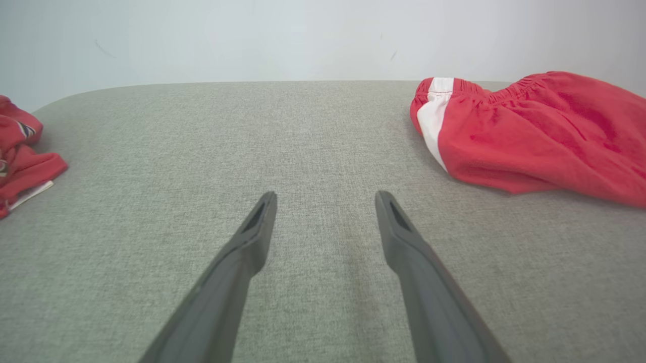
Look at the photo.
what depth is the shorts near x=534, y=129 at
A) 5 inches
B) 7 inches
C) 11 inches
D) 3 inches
B
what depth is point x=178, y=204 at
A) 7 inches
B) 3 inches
A
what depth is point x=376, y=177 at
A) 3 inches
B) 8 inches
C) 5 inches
B
